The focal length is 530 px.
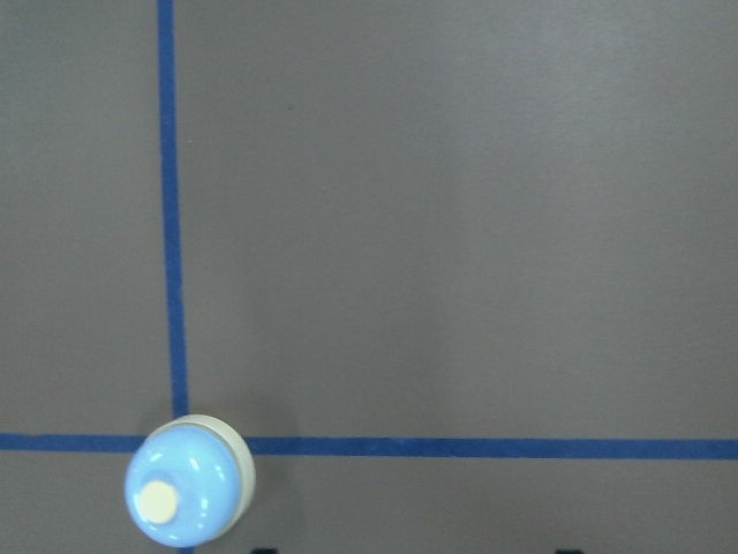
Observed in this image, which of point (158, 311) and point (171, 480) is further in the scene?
point (158, 311)

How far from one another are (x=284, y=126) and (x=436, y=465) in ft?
0.67

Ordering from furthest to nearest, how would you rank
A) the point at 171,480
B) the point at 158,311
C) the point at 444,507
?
1. the point at 158,311
2. the point at 444,507
3. the point at 171,480

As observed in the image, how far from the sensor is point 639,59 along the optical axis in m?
0.27

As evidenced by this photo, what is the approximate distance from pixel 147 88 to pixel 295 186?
110 millimetres

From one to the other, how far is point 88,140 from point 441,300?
0.23 meters

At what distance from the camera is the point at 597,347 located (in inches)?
10.73

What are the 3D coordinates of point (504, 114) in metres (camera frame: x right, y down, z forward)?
(0.072, -0.085, 0.283)

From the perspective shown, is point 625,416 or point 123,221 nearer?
point 625,416

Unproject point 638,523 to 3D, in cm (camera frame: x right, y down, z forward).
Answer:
(13.5, 12.5, 26.7)

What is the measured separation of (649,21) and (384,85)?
14.0 cm

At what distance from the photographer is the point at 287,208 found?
0.30 metres

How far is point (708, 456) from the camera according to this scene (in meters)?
0.26

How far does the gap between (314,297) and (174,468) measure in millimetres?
110

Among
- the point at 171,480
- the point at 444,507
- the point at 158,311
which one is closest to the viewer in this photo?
the point at 171,480

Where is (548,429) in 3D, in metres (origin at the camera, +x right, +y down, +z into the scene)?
(0.092, 0.080, 0.275)

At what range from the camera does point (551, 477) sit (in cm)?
27.3

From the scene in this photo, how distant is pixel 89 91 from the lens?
0.32 metres

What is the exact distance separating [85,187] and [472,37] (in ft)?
0.79

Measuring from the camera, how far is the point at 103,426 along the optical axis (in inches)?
12.21

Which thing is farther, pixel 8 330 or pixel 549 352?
pixel 8 330

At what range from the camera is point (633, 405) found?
26.9 centimetres

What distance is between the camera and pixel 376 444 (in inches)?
11.27
